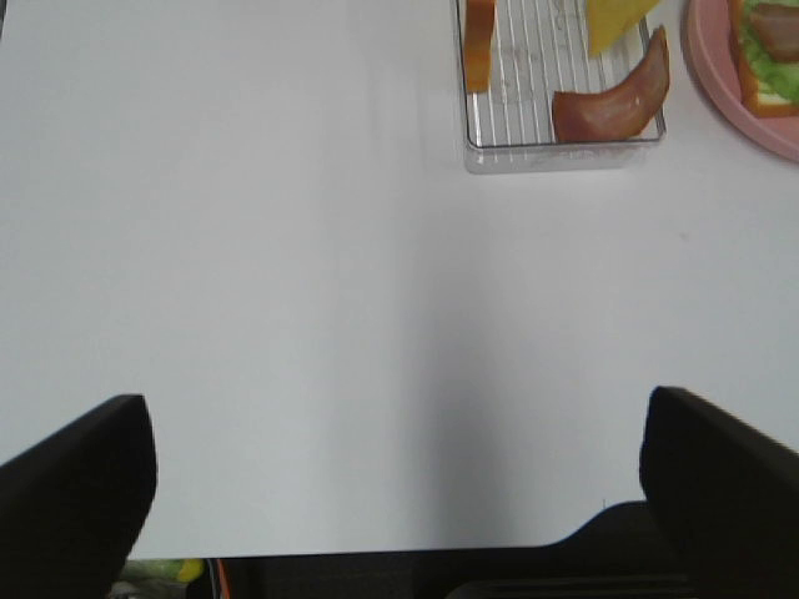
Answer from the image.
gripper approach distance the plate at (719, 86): 14.2 inches.
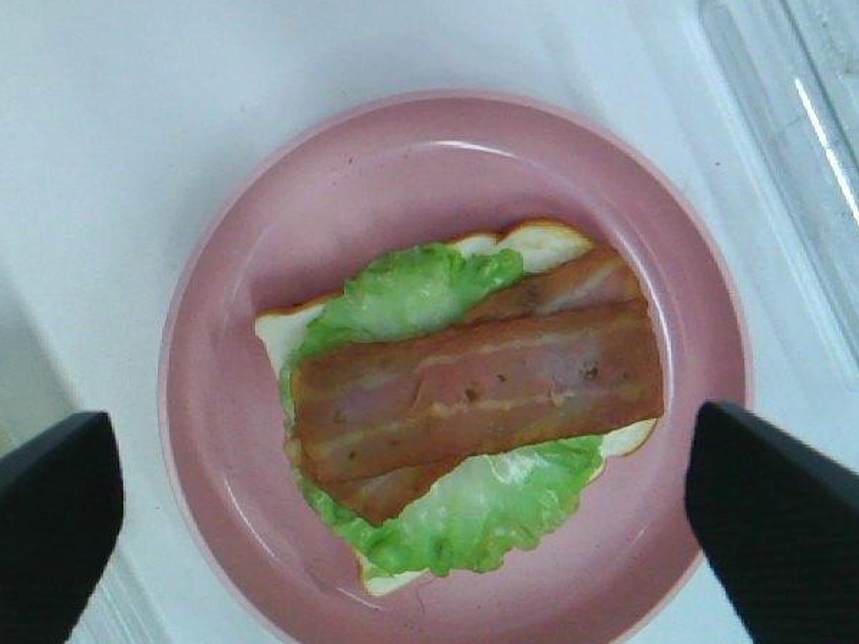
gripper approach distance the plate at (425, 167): 6.4 inches.
